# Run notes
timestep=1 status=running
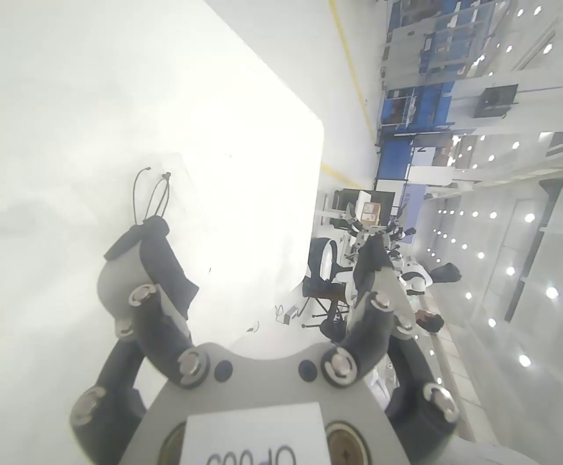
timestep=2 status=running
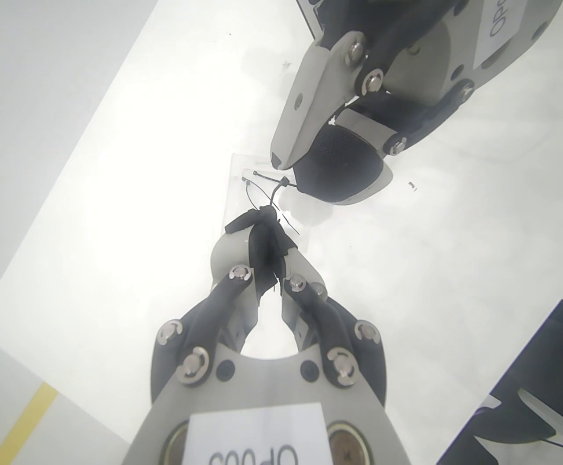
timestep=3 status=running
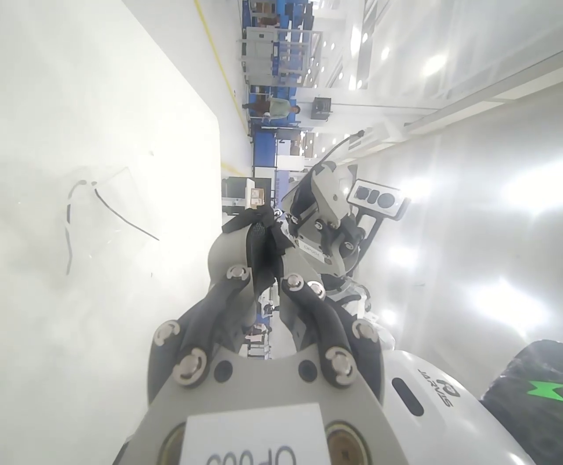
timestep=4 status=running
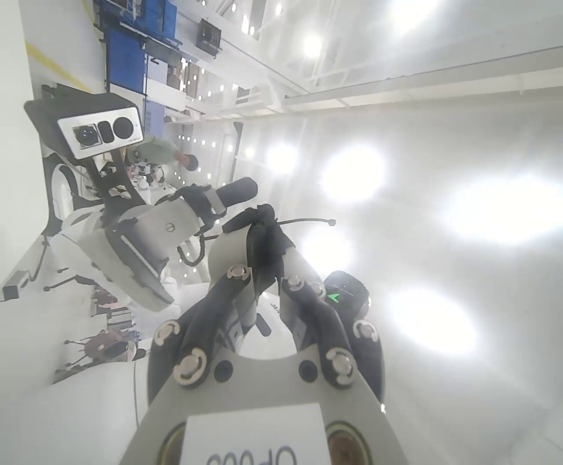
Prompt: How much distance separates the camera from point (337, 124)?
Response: roughly 158.5 in

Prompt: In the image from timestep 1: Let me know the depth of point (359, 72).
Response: roughly 118.4 in

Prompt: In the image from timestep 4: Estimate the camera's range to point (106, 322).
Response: roughly 154.6 in

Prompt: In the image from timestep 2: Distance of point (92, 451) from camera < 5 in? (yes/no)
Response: no

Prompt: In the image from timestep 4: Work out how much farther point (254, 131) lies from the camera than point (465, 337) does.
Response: roughly 118.2 in

